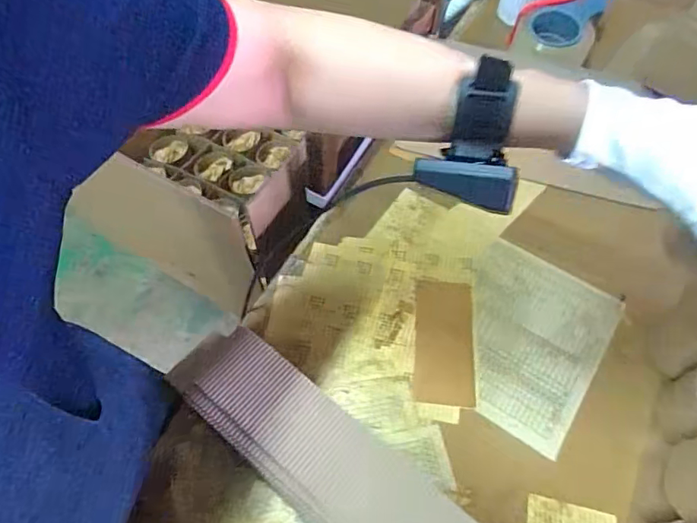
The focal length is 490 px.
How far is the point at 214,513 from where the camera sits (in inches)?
17.56

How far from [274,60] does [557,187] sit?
466 millimetres

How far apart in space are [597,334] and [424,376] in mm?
207

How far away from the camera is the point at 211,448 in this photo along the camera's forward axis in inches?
18.75

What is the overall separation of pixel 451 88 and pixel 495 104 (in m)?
0.03

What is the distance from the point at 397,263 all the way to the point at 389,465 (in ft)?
0.82

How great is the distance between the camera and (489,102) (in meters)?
0.31

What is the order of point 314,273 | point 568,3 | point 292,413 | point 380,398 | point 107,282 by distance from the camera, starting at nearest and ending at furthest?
point 292,413 < point 380,398 < point 314,273 < point 568,3 < point 107,282

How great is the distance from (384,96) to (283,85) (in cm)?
6.6

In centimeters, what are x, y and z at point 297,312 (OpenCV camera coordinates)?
(-5.8, 5.9, 56.0)

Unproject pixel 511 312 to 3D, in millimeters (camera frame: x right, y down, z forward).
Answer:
(187, 59, 564)

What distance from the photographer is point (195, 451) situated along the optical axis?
18.74 inches

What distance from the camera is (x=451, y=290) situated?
22.74 inches

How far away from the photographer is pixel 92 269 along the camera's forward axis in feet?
5.14

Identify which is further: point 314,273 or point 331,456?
point 314,273

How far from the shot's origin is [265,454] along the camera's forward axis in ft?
1.39

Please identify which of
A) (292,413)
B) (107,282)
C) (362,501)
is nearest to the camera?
(362,501)

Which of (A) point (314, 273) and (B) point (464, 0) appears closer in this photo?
(A) point (314, 273)

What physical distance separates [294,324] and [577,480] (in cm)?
37.9

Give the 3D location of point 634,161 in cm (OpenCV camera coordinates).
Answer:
(17.1, -6.0, 29.8)

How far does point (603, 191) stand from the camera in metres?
0.65

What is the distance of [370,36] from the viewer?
1.051ft

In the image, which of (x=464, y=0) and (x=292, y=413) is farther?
(x=464, y=0)
